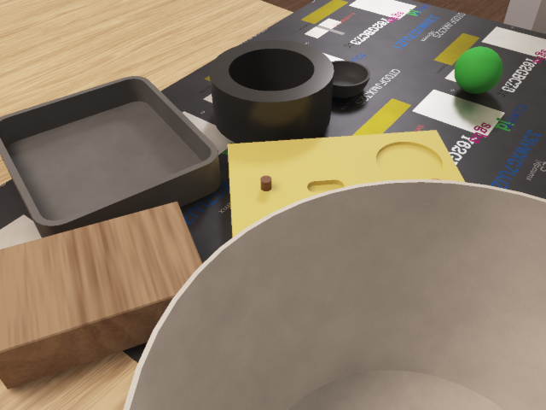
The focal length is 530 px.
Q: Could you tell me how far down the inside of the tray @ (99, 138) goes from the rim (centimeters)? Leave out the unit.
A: 2.4
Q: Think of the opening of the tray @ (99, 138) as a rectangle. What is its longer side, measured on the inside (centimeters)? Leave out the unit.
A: 14.9
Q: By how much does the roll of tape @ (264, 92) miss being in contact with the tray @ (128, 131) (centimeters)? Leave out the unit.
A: 3.1
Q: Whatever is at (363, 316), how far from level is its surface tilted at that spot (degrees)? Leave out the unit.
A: 74
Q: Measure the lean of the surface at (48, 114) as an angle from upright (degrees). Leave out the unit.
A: 0
